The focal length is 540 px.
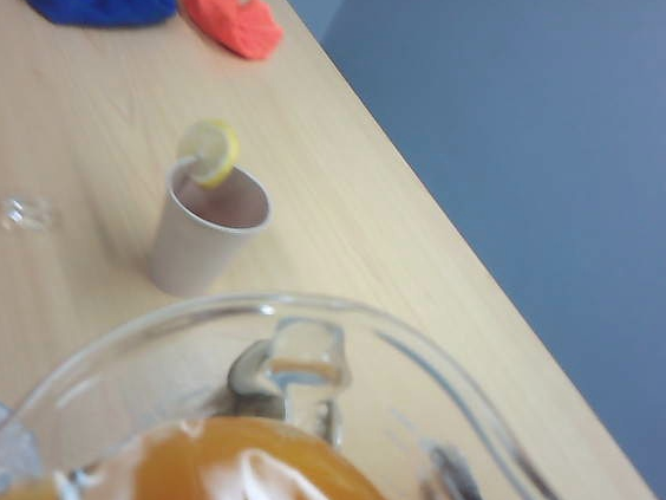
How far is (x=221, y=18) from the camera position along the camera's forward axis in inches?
27.36

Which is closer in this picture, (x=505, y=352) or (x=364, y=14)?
(x=505, y=352)

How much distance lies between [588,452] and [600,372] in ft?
4.088

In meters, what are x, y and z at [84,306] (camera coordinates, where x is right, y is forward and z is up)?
(-0.173, 0.379, -0.040)

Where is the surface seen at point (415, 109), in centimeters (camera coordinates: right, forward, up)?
(32.9, 215.5, 56.3)

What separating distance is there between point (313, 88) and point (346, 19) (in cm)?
188.8

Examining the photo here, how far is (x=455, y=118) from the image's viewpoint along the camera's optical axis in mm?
2000

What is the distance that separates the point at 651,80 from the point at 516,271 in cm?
68.9

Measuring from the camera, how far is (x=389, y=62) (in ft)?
7.434

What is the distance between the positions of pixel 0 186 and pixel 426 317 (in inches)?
15.65

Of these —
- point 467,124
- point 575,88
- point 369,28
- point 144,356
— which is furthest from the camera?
point 369,28

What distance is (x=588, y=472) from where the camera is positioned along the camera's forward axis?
525 millimetres

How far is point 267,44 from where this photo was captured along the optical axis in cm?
77.5

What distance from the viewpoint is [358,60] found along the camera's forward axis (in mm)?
2425

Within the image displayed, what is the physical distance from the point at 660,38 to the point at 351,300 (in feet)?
4.654

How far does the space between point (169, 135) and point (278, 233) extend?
0.150 metres

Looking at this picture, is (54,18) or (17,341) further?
(54,18)

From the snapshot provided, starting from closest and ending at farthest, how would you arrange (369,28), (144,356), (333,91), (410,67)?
(144,356) → (333,91) → (410,67) → (369,28)

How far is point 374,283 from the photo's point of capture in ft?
1.823

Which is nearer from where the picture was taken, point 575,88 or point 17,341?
point 17,341

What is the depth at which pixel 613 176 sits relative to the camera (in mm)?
1566

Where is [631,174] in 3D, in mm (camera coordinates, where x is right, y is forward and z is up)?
(851, 1528, 215)

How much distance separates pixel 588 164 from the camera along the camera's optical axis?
162.0 centimetres
